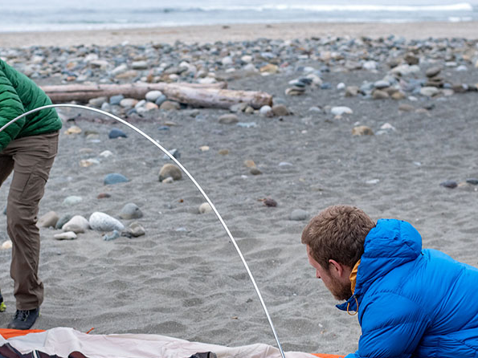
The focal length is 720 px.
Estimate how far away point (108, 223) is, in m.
6.363
